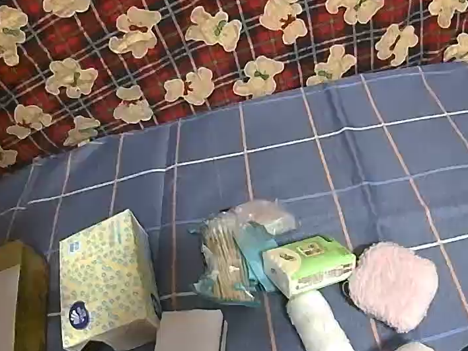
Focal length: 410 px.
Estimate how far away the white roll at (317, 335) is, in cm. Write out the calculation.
True size ≈ 3.4 cm
Edge pixels: (303, 344), (339, 324)
Apparent size = √((339 - 303)² + (344 - 324)²) = 41 px
Distance from the camera = focal length × true size / apparent size = 410 × 3.4 / 41 = 34.0 cm
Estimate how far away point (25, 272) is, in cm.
38.6
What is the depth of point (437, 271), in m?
0.371
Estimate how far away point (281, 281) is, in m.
0.343
